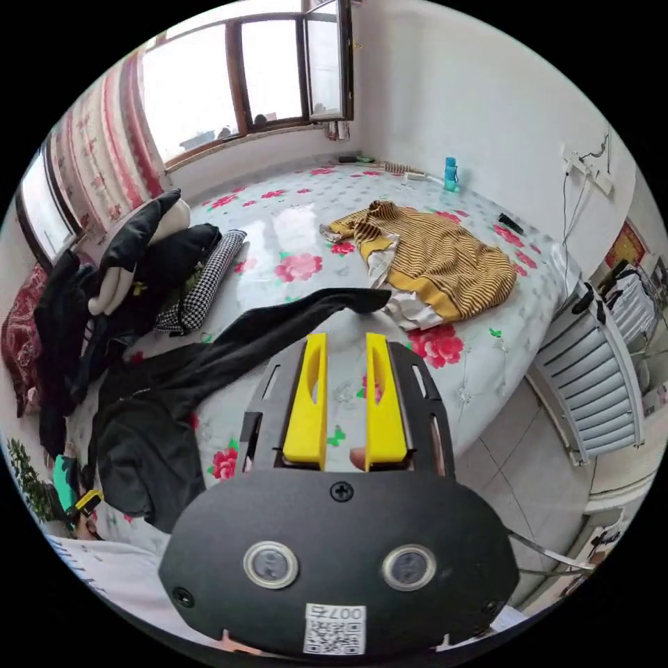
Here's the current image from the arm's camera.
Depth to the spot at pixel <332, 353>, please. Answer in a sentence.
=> Relative to the camera, the spot at pixel <332, 353> sits at a depth of 38.1 cm.
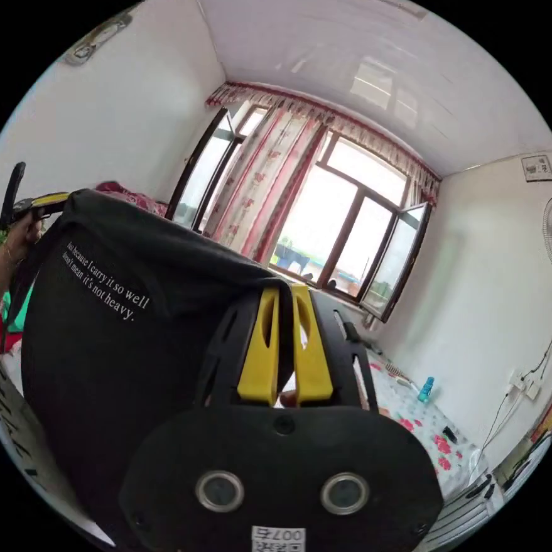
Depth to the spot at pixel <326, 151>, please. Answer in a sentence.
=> Relative to the camera, the spot at pixel <326, 151> sits at a depth of 171.5 cm.
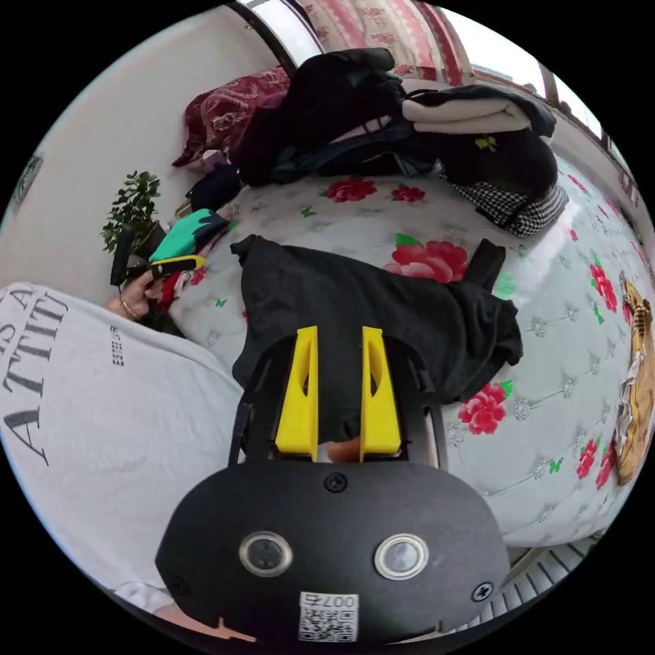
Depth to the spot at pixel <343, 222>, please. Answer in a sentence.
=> Relative to the camera, the spot at pixel <343, 222> sits at a depth of 37.3 cm.
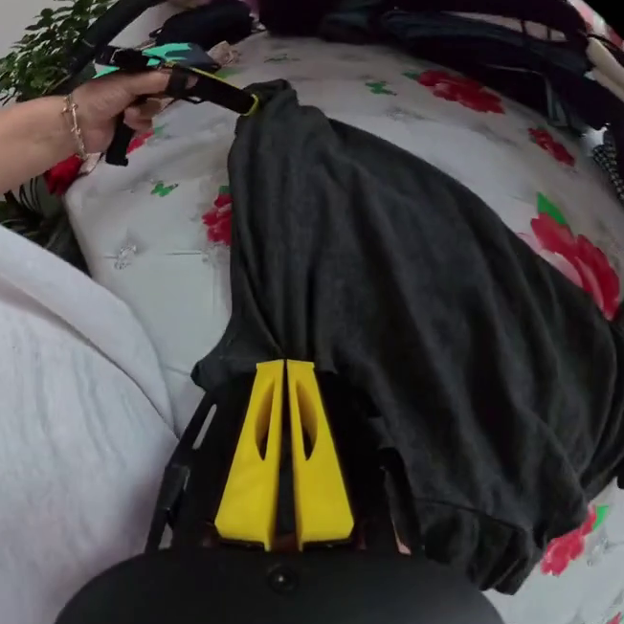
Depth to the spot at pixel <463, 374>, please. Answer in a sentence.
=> Relative to the camera, the spot at pixel <463, 374> sits at a depth of 16.5 cm.
